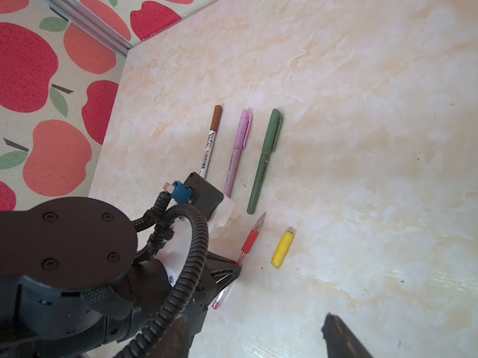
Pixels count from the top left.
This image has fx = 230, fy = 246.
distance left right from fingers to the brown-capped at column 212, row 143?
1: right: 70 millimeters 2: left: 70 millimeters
2

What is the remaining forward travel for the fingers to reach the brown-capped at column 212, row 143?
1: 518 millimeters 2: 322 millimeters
2

